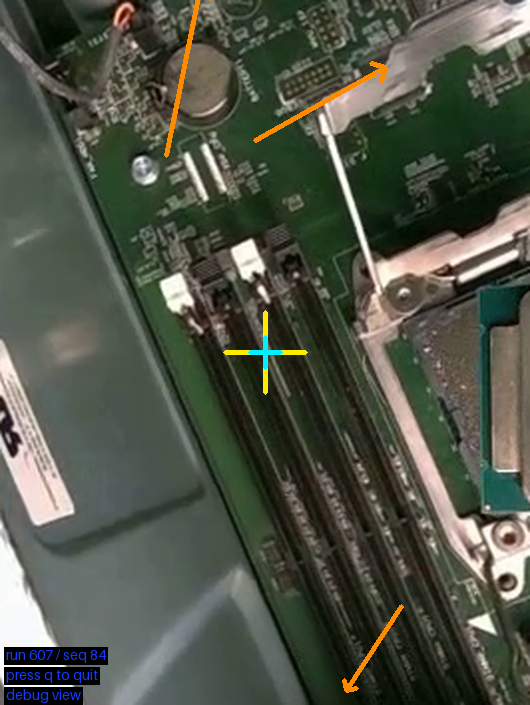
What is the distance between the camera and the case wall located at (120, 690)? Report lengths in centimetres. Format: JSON {"value_cm": 10.9}
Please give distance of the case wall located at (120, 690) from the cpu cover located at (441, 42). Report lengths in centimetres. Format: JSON {"value_cm": 13.7}
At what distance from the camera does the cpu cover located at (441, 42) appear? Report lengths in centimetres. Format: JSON {"value_cm": 16.7}
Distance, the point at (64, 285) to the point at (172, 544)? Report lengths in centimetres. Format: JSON {"value_cm": 6.0}
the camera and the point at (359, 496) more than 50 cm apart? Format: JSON {"value": false}
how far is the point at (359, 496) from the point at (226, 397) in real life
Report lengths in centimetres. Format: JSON {"value_cm": 4.6}
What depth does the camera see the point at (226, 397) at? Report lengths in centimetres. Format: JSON {"value_cm": 22.0}
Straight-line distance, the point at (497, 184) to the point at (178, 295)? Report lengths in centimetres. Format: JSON {"value_cm": 9.2}
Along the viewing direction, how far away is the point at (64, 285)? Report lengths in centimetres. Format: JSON {"value_cm": 17.3}
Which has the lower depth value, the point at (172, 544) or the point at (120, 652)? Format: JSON {"value": "point at (120, 652)"}
